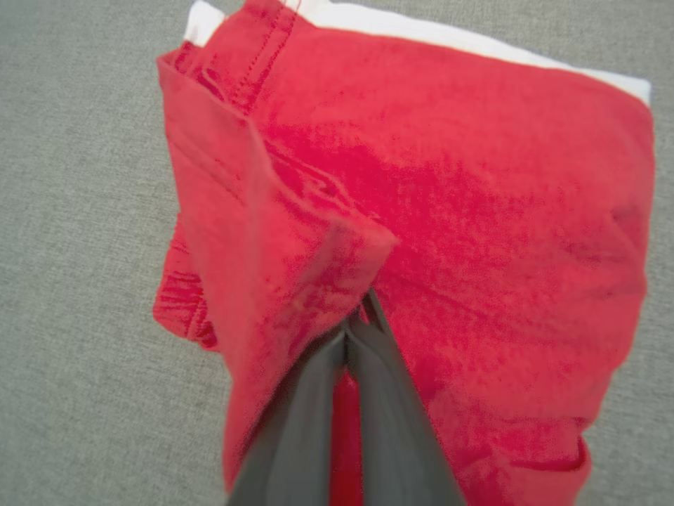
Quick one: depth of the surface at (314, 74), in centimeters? 12.0 centimeters
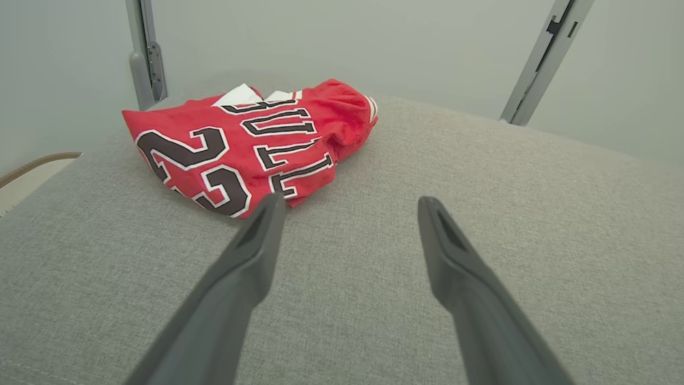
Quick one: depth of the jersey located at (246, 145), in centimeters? 26.3 centimeters
